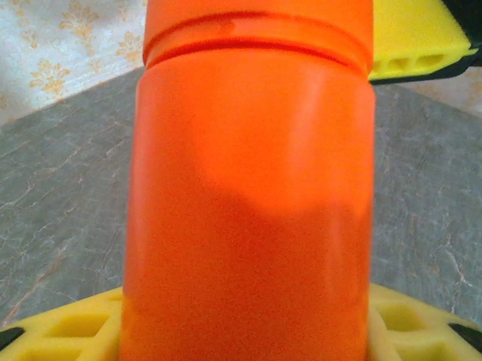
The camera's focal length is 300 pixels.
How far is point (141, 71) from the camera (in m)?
0.531
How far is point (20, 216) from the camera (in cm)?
31.5
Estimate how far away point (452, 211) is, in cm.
35.3
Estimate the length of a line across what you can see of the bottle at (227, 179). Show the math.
Real span ≈ 4.9 cm
Edges: (131, 175), (372, 185)
Span in pixels = √((372 − 131)² + (185 − 175)²) = 241 px
